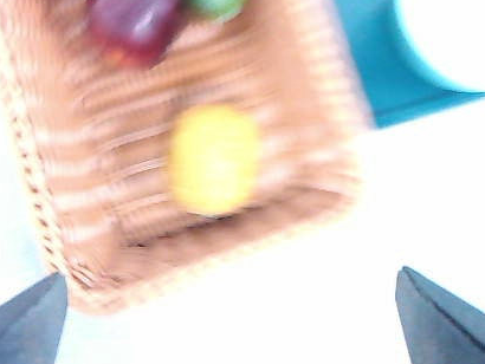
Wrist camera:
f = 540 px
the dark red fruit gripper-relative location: 0.061 m left / 0.041 m up / 0.238 m forward
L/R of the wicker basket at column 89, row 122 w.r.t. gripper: left
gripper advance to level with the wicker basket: 0.256 m
